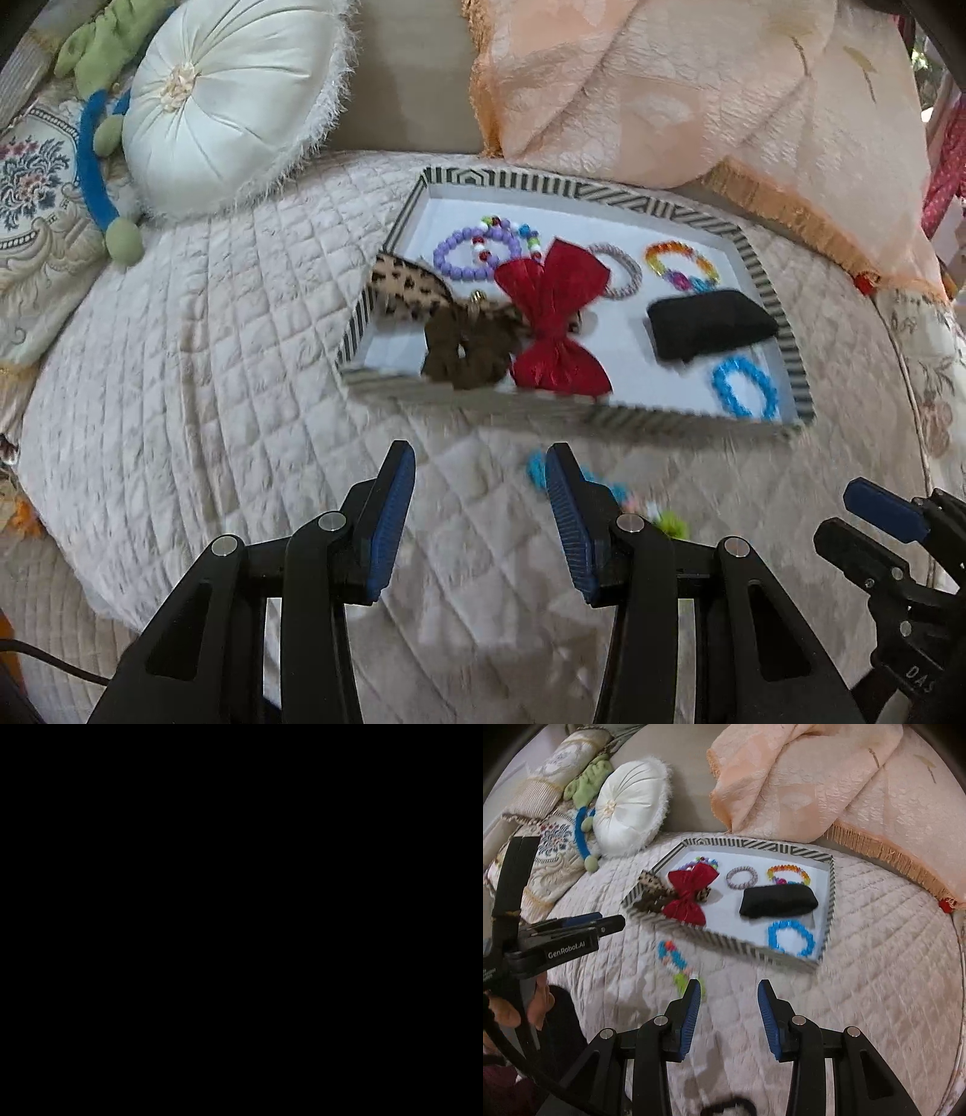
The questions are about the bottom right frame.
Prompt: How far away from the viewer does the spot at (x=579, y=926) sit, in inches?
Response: It's 5.0 in away.

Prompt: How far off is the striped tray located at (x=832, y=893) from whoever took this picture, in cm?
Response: I'd estimate 23.4 cm.

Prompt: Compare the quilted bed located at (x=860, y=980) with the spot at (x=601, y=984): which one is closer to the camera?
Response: The quilted bed located at (x=860, y=980).

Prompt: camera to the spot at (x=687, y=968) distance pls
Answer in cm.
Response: About 23.6 cm.

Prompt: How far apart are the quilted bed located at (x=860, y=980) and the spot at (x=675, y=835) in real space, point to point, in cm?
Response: 62.8 cm or so.

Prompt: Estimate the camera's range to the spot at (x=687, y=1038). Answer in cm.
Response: Roughly 7.7 cm from the viewpoint.

